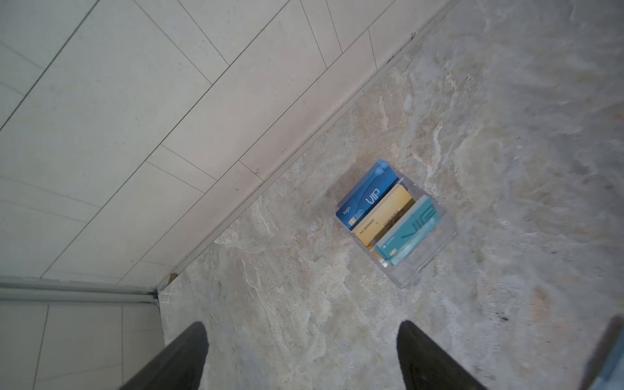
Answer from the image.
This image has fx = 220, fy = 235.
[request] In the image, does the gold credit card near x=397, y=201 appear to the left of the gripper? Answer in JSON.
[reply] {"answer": false}
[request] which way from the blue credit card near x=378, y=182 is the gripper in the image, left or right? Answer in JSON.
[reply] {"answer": "left"}
